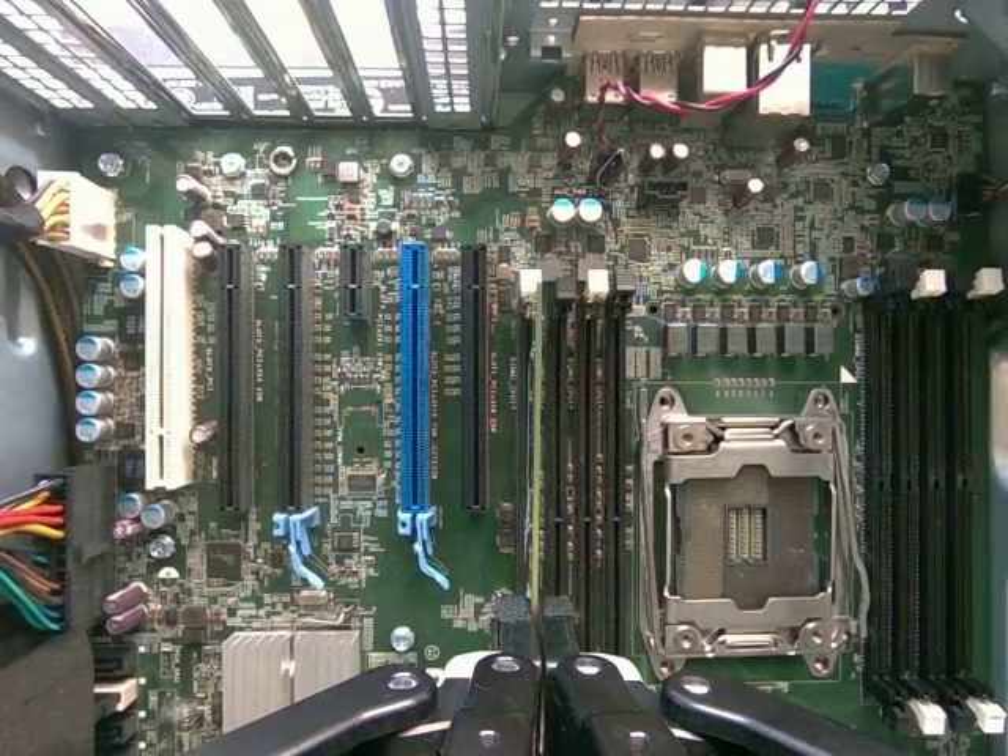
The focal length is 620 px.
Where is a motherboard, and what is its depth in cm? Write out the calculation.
Position in the image: (578, 355)
Edge pixels: (82, 422), (983, 416)
Apparent size = √((983 − 82)² + (422 − 416)²) = 901 px
Actual size ≈ 31.4 cm
Distance from the camera = focal length × actual size ÷ apparent size = 620 × 31.4 ÷ 901 = 21.6 cm
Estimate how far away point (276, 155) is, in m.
0.214
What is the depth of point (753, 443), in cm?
21.4
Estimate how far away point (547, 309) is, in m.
0.213
